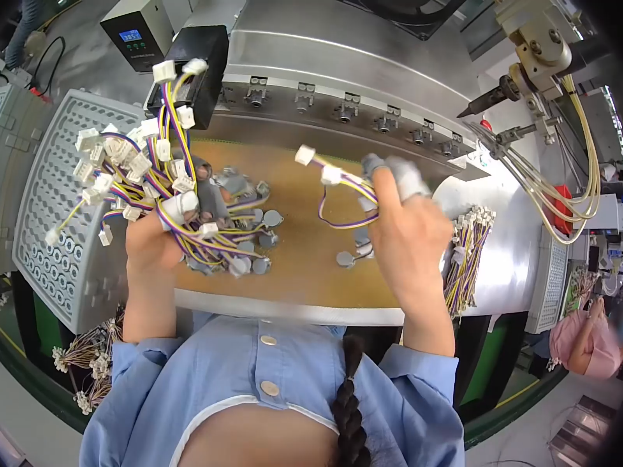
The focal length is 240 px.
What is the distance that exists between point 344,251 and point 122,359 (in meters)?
0.349

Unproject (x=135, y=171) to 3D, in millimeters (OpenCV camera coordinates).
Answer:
(-107, -39, 113)

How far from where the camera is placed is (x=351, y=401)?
7.29 inches

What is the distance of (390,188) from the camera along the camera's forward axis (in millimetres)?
187

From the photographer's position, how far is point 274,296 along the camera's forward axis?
1.159ft

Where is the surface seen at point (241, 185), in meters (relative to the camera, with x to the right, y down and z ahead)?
(-0.082, -0.057, 0.268)

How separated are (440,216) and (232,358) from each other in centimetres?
23.2

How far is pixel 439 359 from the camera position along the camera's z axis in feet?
0.840

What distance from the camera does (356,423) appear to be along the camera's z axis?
16.6 cm

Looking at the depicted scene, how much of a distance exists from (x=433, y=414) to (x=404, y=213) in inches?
8.51

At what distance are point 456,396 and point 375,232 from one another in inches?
42.36

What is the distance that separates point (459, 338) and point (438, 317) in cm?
83.6

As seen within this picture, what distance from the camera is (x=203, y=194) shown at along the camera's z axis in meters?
0.154

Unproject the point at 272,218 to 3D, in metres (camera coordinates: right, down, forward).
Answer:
(-0.057, -0.022, 0.345)

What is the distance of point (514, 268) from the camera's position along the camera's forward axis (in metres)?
1.624

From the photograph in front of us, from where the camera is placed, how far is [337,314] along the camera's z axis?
0.371m

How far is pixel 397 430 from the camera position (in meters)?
0.168
